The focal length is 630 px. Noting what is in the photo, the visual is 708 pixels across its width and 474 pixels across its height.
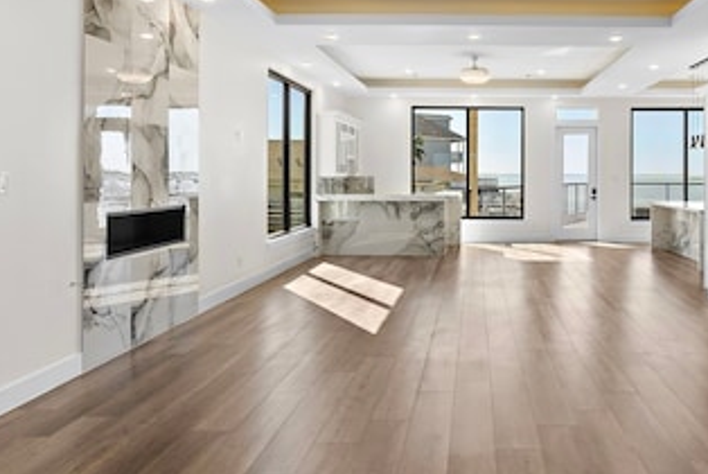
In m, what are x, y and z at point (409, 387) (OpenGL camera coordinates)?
(0.35, -0.85, -3.75)

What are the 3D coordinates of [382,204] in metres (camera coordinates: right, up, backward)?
(0.48, 0.51, -9.38)

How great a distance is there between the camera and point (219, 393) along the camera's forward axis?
3.87m

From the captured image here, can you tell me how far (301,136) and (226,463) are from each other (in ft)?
22.6

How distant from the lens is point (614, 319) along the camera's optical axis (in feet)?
16.8

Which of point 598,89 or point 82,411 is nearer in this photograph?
point 82,411

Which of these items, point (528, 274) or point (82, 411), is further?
point (528, 274)

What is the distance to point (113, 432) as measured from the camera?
3440 mm

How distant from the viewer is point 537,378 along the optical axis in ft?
12.4

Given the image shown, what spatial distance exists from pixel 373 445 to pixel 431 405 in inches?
21.6

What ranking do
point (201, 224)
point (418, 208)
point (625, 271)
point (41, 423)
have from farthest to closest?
point (418, 208) > point (625, 271) > point (201, 224) > point (41, 423)

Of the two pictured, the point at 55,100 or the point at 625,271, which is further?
the point at 625,271

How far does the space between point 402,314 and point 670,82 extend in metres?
7.54

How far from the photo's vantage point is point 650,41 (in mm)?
5887

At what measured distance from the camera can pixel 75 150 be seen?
422cm

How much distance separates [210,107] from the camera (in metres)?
6.10

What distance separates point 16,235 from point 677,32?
5.46m

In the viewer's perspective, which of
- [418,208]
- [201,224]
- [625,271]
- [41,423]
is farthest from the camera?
[418,208]

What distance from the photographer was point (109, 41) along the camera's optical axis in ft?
14.6

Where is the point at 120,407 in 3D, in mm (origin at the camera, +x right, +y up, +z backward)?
(-1177, -871, -3780)

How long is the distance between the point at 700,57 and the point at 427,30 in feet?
11.4

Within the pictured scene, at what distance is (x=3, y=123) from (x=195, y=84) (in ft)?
7.17

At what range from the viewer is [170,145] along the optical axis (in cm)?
531
